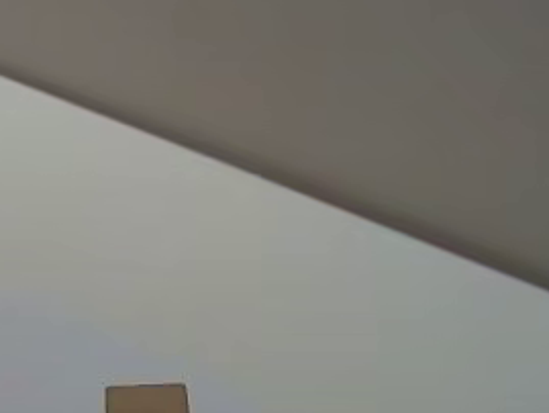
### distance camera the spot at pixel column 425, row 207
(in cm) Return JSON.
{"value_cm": 38.8}

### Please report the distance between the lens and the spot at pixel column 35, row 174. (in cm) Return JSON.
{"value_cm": 38.6}

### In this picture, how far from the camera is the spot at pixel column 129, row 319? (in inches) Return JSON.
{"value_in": 12.5}

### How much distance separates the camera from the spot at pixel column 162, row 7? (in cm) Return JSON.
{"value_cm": 40.0}

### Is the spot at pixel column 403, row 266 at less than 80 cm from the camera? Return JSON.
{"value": true}

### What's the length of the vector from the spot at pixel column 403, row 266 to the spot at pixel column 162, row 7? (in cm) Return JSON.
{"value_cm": 17.0}

